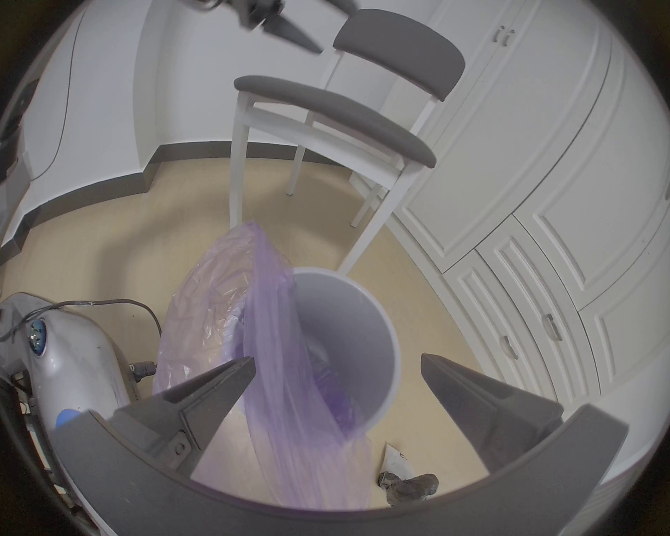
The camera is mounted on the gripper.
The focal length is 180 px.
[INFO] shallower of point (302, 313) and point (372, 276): point (302, 313)
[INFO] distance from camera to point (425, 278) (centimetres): 78.7
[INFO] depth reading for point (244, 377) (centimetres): 7.8
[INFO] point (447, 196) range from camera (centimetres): 61.5
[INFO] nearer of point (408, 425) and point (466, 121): point (408, 425)
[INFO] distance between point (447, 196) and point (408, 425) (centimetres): 78.6
